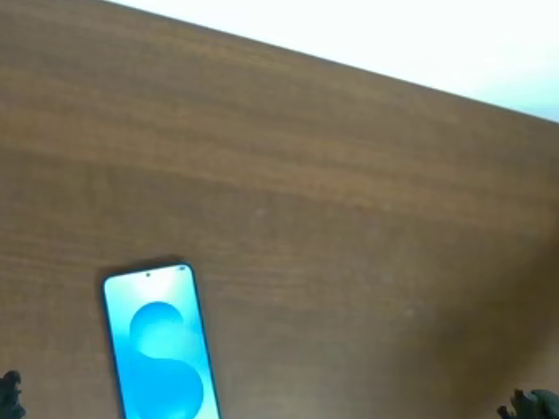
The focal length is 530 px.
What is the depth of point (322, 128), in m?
0.54
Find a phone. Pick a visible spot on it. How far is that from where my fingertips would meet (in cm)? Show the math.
Where the fingertips would meet: pixel (270, 415), depth ≈ 9.5 cm
Phone: pixel (163, 364), depth ≈ 43.0 cm
Ahead = object depth - fingertip depth = 43.0 - 9.5 = 33.5 cm
Right of the fingertips ≈ -9.1 cm
Down from the fingertips ≈ 7.7 cm
Straight-line distance = sqrt(ahead^2 + right^2 + down^2) = sqrt(33.5^2 + (-9.1)^2 + 7.7^2) = 35.6 cm
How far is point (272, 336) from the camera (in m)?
0.48
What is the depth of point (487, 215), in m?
0.60
